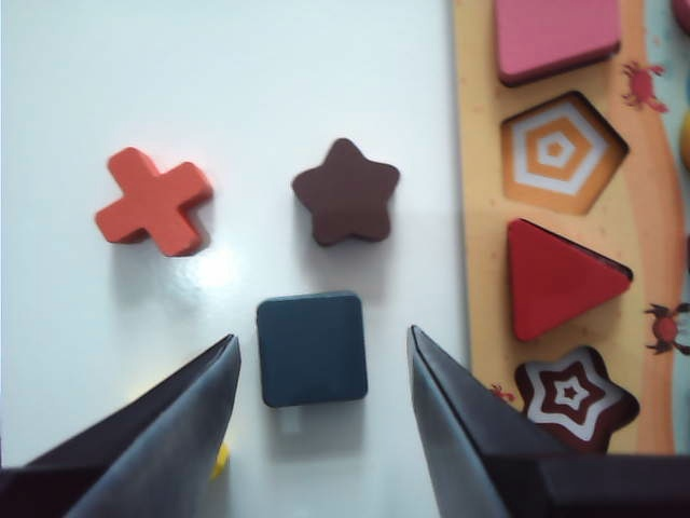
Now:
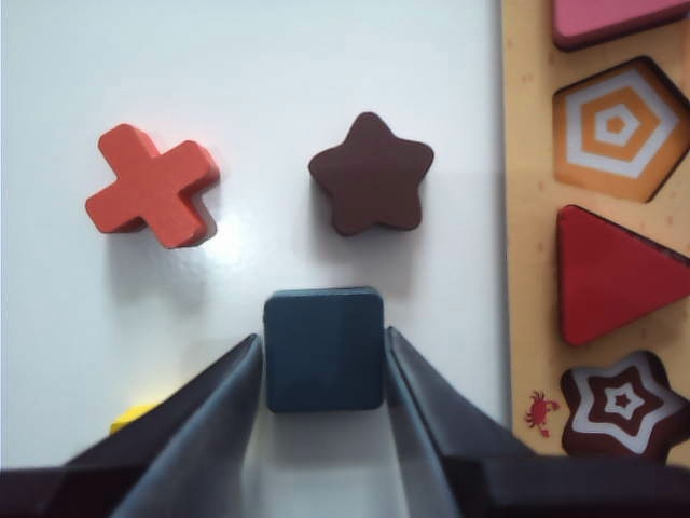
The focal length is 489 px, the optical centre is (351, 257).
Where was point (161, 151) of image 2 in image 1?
[162, 171]
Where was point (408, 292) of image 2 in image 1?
[381, 297]
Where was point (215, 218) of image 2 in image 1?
[209, 230]
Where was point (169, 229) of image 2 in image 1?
[169, 239]
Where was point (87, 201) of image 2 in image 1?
[97, 214]
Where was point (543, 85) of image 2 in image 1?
[492, 116]
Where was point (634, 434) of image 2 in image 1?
[581, 423]
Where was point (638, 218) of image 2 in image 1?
[576, 229]
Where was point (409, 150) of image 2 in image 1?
[378, 171]
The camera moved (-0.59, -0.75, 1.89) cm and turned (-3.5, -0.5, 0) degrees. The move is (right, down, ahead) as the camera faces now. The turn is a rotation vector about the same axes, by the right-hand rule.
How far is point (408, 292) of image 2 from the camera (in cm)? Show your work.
Match in image 1: (381, 297)
Lens distortion: small
Corrected for the turn = (381, 297) rotated by (3.5, 0.5, 0) degrees = (385, 267)
Disparity in y = 267 - 292 = -25 px
Pixels from centre = 267 - 257 = 10 px
Depth = (focal length * move down - pixels from centre * move ahead) / disparity = (489 * (-0.75) - 10 * 1.89) / (-25) = (-366.75 - 18.9) / (-25) = -385.65 / (-25) = 15.4 cm
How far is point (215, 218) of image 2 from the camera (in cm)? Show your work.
Match in image 1: (209, 230)
Lens distortion: small
Corrected for the turn = (209, 230) rotated by (3.5, 0.5, 0) degrees = (213, 200)
Disparity in y = 200 - 218 = -18 px
Pixels from centre = 200 - 257 = -57 px
Depth = (focal length * move down - pixels from centre * move ahead) / disparity = (489 * (-0.75) - (-57) * 1.89) / (-18) = (-366.75 - (-107.73)) / (-18) = -259.02 / (-18) = 14.4 cm
